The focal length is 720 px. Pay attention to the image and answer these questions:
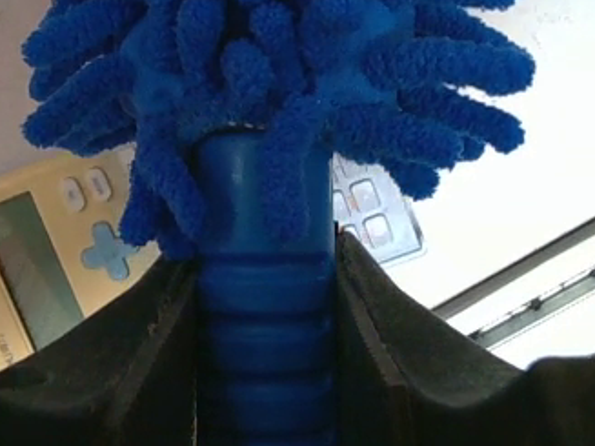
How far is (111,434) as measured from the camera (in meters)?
0.056

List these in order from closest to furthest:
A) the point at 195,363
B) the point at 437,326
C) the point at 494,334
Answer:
the point at 437,326 < the point at 195,363 < the point at 494,334

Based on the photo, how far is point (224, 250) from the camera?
11.8 cm

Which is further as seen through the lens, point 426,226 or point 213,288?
point 426,226

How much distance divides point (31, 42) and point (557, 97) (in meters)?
0.190

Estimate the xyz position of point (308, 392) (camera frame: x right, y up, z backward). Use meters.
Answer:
(0.002, -0.027, -0.118)

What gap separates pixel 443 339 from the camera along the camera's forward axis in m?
0.091

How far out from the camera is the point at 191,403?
112 mm

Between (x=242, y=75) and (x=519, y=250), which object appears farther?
(x=519, y=250)

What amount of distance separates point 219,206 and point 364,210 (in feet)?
0.436

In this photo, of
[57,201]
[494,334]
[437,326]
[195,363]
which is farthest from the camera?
[494,334]

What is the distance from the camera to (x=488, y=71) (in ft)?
0.357

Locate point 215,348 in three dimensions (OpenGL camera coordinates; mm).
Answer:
(-13, -20, -119)

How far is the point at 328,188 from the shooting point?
12.0 centimetres

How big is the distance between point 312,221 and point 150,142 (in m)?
0.029

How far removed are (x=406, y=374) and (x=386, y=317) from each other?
2.0cm

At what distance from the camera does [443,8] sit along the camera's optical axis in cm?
11.6

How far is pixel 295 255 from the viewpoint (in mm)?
118

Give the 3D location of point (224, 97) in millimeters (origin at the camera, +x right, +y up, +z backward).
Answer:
(-12, 20, -111)

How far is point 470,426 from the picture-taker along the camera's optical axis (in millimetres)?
48

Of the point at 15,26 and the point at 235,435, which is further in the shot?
the point at 15,26

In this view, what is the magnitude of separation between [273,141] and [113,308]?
3.4cm

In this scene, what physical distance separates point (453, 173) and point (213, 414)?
0.162 meters
